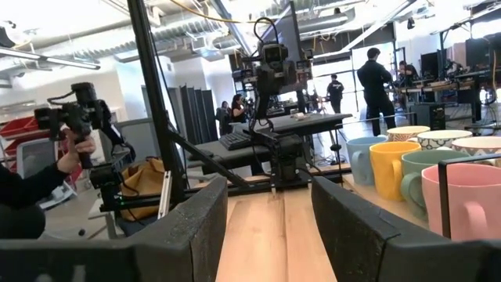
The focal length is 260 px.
Question: The green mug sideways from the fingers: how far?
Answer: right by 28.6 centimetres

Question: Along the approach direction, how far must the gripper still advance to reach the green mug?
Answer: approx. 30.4 centimetres

